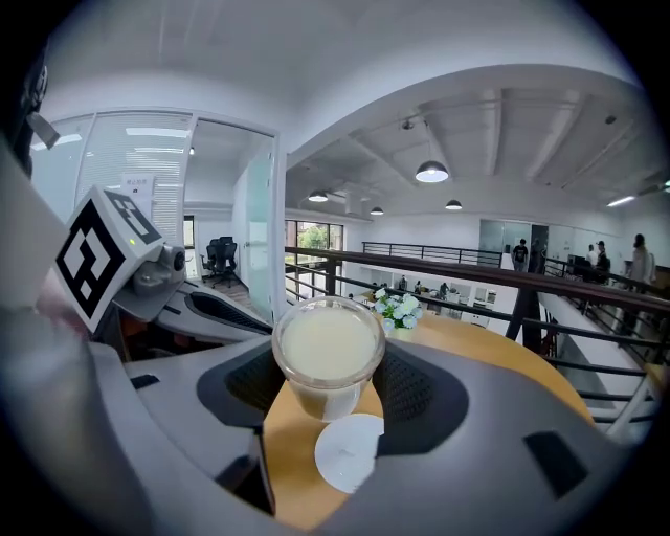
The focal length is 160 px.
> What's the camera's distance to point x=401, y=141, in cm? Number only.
309.4
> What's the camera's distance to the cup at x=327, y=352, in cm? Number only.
6.6
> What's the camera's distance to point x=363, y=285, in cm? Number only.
121.0
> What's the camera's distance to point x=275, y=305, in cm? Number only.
189.1
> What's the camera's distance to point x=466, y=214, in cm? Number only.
459.5
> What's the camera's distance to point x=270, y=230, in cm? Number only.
176.9
